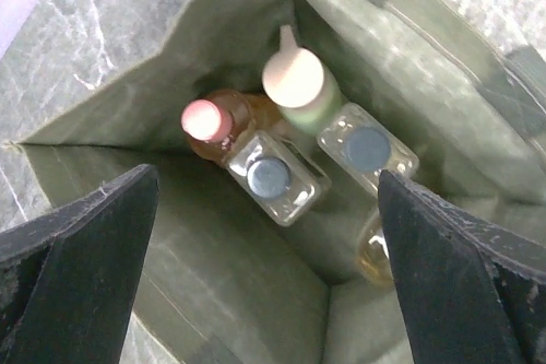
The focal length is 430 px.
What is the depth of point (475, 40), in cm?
21.8
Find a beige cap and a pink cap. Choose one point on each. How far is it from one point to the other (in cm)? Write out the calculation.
Beige cap: at (295, 72), depth ≈ 33.3 cm
Pink cap: at (204, 119), depth ≈ 32.2 cm
Offset across the image ≈ 7.8 cm
Depth offset = 33.3 − 32.2 = 1.1 cm
Straight-line distance = √(offset across the image² + depth offset²) = √(7.8² + 1.1²) = 7.9 cm
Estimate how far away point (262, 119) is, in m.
0.383
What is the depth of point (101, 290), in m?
0.104
